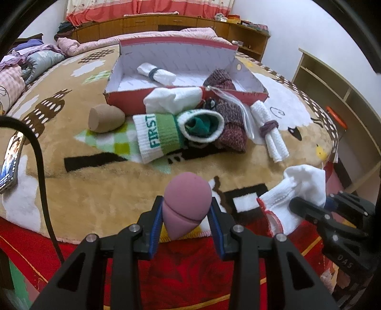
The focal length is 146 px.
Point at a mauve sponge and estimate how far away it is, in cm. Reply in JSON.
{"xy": [188, 203], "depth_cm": 9.8}
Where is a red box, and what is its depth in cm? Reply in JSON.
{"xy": [254, 96], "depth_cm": 21.4}
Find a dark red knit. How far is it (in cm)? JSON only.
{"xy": [220, 79], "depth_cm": 21.7}
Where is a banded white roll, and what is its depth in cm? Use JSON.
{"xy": [270, 129], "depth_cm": 19.3}
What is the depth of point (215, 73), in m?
0.216
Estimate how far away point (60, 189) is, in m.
0.140
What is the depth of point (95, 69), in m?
0.380
